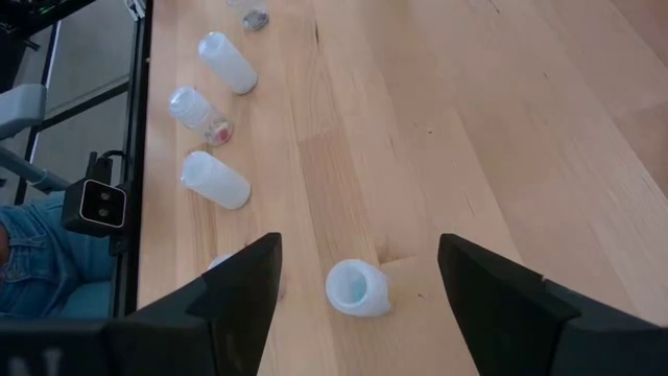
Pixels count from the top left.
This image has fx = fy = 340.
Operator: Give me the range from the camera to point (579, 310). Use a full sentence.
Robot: The distance between the camera and point (579, 310) comes out to 61mm.
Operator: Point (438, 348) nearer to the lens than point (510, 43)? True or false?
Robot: True
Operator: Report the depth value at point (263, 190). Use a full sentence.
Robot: The estimated depth of point (263, 190) from the camera is 317mm.
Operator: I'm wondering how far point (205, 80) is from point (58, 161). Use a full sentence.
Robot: The direct distance between point (58, 161) and point (205, 80) works out to 2008mm.
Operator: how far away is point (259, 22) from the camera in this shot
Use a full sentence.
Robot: The estimated depth of point (259, 22) from the camera is 398mm.
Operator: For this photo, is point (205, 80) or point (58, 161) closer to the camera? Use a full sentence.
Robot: Of point (205, 80) and point (58, 161), the one in front from the camera's view is point (205, 80).
